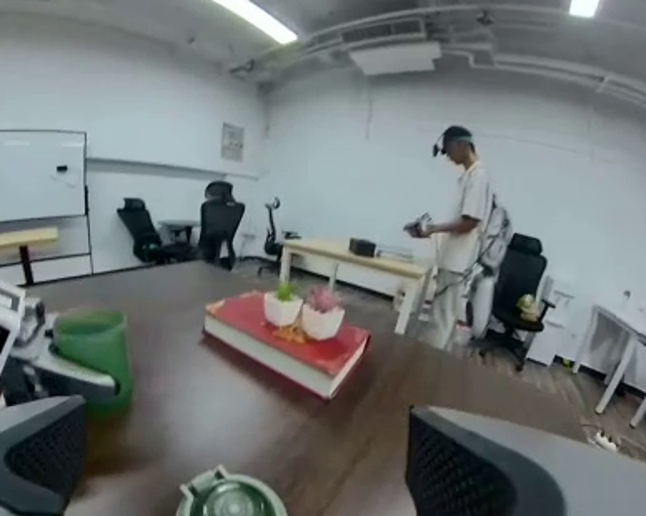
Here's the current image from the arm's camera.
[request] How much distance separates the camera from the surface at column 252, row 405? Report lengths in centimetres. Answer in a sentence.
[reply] Measured from the camera, the surface at column 252, row 405 is 28.5 centimetres away.
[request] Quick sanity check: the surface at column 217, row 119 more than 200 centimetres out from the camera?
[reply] Yep
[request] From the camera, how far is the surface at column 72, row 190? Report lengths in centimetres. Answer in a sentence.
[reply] The camera is separated from the surface at column 72, row 190 by 173.8 centimetres.
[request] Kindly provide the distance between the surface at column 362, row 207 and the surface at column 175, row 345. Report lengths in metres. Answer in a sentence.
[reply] The distance from the surface at column 362, row 207 to the surface at column 175, row 345 is 3.378 metres.
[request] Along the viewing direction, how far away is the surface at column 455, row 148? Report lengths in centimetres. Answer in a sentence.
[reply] The distance from the camera to the surface at column 455, row 148 is 150.4 centimetres.
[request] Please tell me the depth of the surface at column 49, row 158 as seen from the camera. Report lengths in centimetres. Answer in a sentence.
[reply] The surface at column 49, row 158 sits 145.9 centimetres from the camera.
